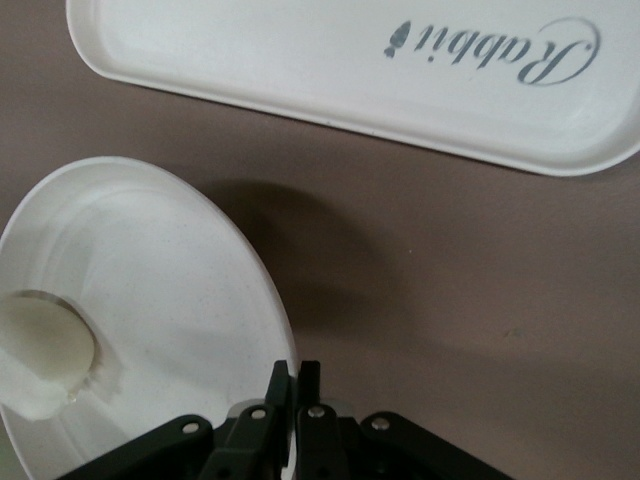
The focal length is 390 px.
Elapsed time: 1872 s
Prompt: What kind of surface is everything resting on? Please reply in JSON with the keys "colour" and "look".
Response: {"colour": "brownish grey", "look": "plain, flat and smooth"}

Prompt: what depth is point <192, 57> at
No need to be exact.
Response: approx. 22 cm

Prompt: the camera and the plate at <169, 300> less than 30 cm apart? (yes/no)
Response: yes

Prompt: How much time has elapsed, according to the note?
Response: The elapsed time is 1872 s.

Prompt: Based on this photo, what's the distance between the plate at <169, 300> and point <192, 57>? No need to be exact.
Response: approx. 14 cm

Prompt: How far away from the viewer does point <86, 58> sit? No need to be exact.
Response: approx. 23 cm

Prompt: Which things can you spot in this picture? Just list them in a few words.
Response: White tray, round white plate, pale rounded object, black gripper

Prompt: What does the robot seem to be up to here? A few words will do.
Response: Gripping or handling a plate's rim

